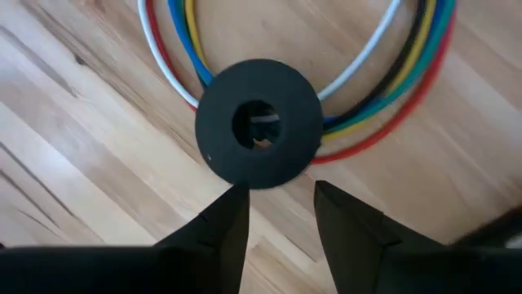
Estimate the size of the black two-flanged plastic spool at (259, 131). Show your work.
Real size ≈ 6.3 cm
Edge pixels: (259, 60), (259, 188)
Apparent size = 188 - 60 = 128 px
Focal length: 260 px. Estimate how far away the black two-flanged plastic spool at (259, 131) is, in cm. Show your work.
Depth = focal length · real size / apparent size = 260 · 6.3 / 128 = 12.8 cm
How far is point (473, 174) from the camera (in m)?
0.151
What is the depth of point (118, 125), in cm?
21.5
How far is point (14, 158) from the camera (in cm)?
26.5
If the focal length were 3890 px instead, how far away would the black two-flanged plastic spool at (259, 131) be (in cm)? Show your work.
Depth = focal length · real size / apparent size = 3890 · 6.3 / 128 = 191.5 cm
